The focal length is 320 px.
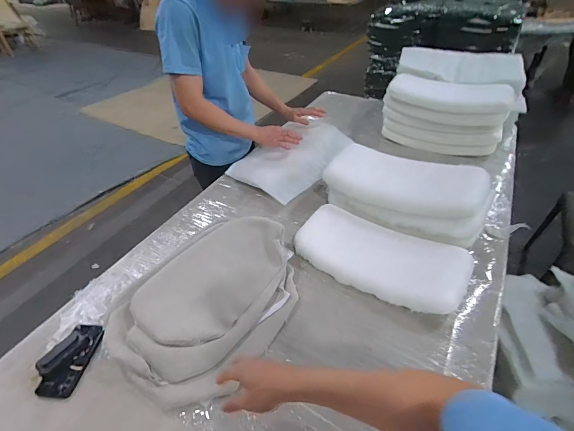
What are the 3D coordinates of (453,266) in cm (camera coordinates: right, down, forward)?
(41.3, 12.8, 79.9)

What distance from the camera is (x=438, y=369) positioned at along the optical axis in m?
0.713

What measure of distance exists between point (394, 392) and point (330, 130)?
1122 mm

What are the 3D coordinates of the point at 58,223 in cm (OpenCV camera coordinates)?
(-166.4, 5.6, 234.4)

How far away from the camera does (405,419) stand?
39.5cm

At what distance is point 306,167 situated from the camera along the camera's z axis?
1219mm

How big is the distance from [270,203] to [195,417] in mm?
661

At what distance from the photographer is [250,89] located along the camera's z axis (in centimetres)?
136.9

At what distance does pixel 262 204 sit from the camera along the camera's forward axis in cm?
111.6

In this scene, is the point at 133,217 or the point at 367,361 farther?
the point at 133,217

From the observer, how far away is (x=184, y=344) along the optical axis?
0.738m

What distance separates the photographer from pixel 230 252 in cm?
90.3

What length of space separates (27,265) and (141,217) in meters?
0.755

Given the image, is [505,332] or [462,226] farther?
[505,332]

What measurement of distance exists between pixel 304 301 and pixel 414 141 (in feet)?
3.075

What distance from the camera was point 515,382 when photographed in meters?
1.000

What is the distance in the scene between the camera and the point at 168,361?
704mm

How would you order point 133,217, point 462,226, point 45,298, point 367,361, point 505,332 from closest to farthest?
point 367,361 < point 462,226 < point 505,332 < point 45,298 < point 133,217

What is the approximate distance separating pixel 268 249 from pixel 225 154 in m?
0.549

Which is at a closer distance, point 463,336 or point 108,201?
point 463,336

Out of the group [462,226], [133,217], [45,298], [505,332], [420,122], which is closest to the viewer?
[462,226]

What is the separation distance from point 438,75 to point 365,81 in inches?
50.08

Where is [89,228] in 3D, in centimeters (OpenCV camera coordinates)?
(-139.2, 9.0, 227.1)
